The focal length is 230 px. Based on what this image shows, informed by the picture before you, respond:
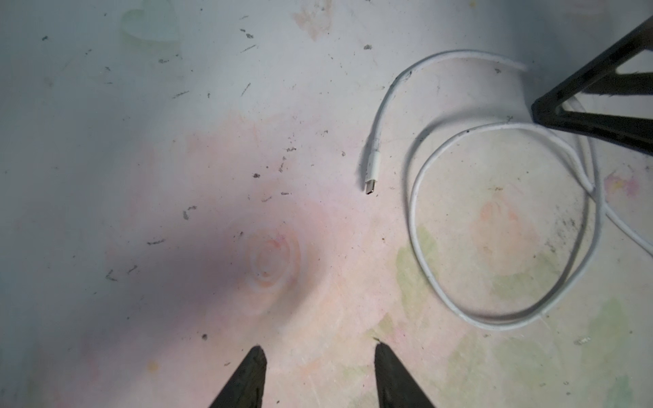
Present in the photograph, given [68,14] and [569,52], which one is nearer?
[68,14]

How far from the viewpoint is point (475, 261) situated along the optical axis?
0.479ft

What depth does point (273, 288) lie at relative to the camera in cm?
13.5

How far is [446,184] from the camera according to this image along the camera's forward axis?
0.480 ft

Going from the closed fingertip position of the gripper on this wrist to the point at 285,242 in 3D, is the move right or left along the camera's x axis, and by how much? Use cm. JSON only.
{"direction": "left", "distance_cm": 2.0}

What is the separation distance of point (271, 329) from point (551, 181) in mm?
202

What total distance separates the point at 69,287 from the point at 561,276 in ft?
0.984

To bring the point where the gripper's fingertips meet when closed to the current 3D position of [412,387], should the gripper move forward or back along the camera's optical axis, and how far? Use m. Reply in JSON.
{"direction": "back", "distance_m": 0.027}

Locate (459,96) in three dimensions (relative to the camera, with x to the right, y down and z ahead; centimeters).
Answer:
(9.2, -7.4, 14.9)

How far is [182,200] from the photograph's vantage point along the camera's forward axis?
0.134 metres

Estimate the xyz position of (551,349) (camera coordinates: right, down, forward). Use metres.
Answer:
(0.151, 0.079, 0.148)

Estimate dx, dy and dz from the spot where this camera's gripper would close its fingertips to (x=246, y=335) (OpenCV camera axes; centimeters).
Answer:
(-4.2, 1.3, 3.7)

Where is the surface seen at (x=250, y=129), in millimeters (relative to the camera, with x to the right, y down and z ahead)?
(-41, -50, 138)

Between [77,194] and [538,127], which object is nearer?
[77,194]

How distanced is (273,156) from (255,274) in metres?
0.067

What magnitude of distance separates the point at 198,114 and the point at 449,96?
0.518 ft

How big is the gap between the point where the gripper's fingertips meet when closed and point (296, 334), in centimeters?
4.4

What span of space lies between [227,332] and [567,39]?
284 mm

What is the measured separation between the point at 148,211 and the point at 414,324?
0.170 metres

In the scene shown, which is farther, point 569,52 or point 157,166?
point 569,52

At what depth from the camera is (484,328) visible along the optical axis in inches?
5.69

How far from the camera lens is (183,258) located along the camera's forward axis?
5.21 inches

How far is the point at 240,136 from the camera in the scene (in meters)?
0.138

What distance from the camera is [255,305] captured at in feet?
0.439

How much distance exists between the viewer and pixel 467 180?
148 mm
